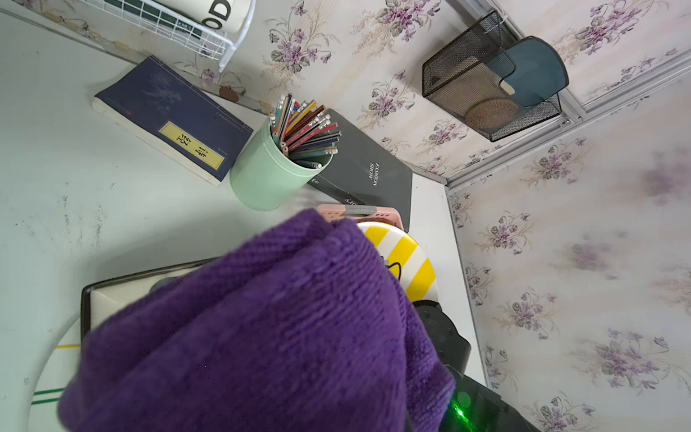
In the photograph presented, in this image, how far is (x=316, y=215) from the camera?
8.3 cm

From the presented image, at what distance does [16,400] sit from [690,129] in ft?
3.757

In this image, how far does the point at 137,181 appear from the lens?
44.2cm

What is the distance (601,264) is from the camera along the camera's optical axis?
27.16 inches

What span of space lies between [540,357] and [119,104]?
39.91 inches

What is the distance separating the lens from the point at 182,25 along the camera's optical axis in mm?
284

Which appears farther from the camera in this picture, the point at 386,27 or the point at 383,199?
the point at 383,199

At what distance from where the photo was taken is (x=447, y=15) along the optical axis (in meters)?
0.507

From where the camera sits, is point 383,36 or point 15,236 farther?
point 383,36

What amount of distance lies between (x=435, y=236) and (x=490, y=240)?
21.4cm

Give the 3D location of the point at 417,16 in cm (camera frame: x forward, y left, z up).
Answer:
(50.3, -12.6, 32.1)

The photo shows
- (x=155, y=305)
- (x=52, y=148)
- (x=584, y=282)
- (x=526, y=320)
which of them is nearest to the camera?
(x=155, y=305)

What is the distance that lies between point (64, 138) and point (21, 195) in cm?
8.2

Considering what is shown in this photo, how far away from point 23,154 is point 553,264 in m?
1.024

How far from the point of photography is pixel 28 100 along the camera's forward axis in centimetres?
39.8

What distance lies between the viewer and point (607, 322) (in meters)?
0.667

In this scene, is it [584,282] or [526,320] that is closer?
[584,282]

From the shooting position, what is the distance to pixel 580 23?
0.531 m

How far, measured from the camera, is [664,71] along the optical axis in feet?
2.026

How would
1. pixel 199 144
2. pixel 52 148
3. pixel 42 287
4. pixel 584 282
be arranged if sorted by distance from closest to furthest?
pixel 42 287 < pixel 52 148 < pixel 199 144 < pixel 584 282

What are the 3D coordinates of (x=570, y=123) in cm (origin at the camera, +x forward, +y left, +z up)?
(75.6, -59.9, 23.0)

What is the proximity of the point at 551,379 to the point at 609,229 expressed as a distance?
0.378m

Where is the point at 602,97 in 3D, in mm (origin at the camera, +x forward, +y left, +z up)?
(701, -642, 277)
